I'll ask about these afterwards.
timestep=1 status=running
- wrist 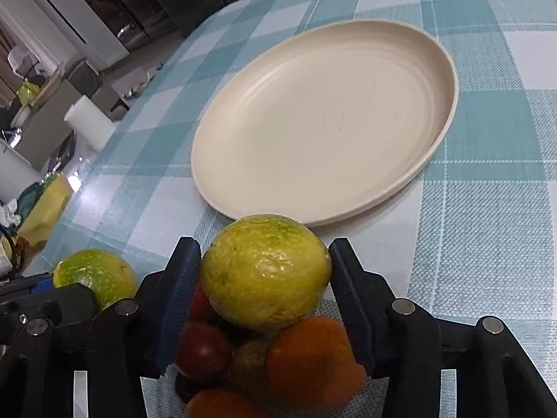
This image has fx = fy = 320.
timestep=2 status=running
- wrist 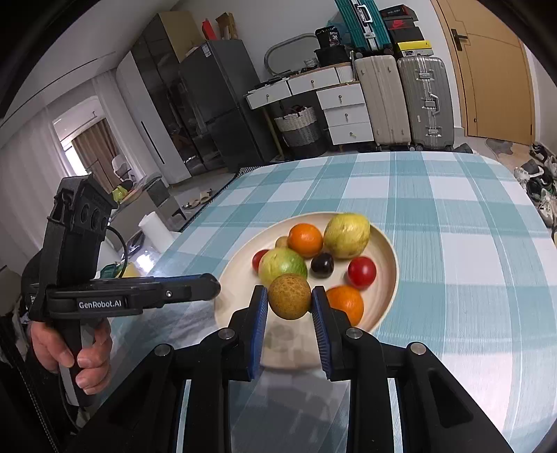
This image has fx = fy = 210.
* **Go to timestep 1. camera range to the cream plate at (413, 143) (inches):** 7.3
